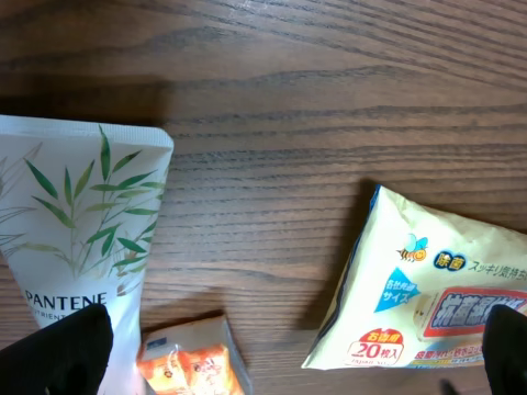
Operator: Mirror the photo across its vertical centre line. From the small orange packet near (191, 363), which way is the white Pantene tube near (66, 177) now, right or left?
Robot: right
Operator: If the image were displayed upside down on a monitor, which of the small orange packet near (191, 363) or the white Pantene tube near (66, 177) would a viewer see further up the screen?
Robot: the small orange packet
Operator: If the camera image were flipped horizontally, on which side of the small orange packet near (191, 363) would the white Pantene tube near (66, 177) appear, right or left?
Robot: right
